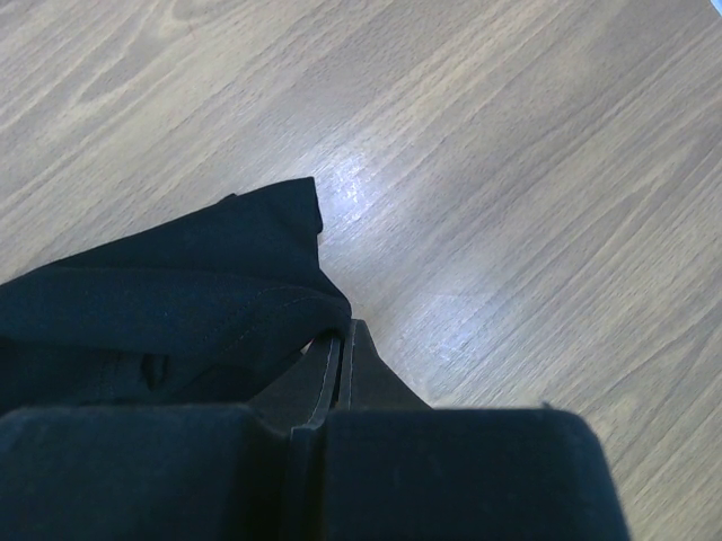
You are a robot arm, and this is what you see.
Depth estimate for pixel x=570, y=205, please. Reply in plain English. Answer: About 225 millimetres from the camera.
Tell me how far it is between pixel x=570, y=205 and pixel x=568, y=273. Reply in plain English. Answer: approx 35 millimetres
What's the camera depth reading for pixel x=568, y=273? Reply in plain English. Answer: Depth: 224 millimetres.
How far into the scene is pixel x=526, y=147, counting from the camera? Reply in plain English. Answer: The camera is 222 millimetres from pixel x=526, y=147.
